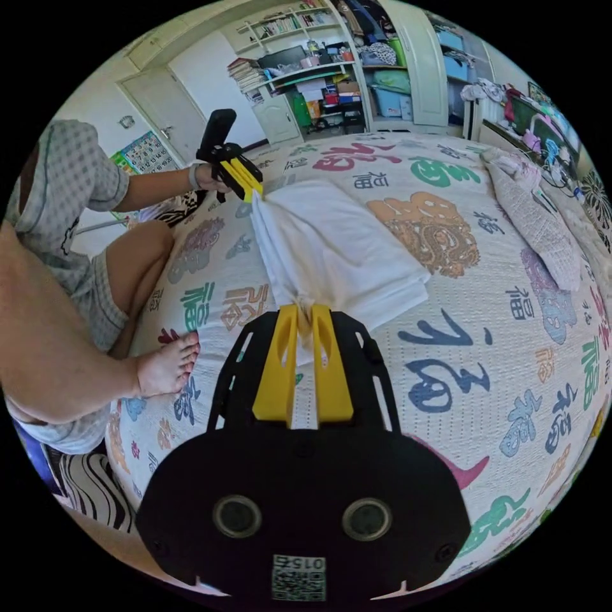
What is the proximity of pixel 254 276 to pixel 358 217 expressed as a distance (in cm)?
16.4

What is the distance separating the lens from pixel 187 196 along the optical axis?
412mm

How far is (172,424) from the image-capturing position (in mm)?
203

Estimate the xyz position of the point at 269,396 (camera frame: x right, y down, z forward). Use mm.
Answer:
(-15, 33, 65)

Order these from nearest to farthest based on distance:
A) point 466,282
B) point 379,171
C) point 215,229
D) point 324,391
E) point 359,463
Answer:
point 359,463
point 324,391
point 466,282
point 379,171
point 215,229

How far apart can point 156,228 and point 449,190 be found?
0.67 meters

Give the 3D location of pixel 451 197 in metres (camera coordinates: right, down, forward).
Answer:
(0.238, -0.189, 0.203)

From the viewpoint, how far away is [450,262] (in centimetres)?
16.8

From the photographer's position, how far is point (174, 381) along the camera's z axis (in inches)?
9.31

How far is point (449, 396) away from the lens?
0.12 m

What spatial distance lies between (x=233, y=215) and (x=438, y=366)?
0.42 meters

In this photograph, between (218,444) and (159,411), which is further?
(159,411)

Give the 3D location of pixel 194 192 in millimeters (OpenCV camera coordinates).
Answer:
(-350, -368, 419)

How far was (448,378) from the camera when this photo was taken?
128mm

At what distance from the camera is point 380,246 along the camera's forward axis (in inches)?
7.59

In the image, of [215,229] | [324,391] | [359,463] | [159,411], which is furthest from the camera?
[215,229]

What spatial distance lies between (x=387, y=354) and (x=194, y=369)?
25.5 centimetres

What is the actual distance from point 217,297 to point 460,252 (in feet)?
1.12

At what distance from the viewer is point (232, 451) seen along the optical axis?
0.04 m

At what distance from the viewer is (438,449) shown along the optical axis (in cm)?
10.6

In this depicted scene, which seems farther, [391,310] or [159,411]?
[159,411]

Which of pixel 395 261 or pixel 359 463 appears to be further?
pixel 395 261

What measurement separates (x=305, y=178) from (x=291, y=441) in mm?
409
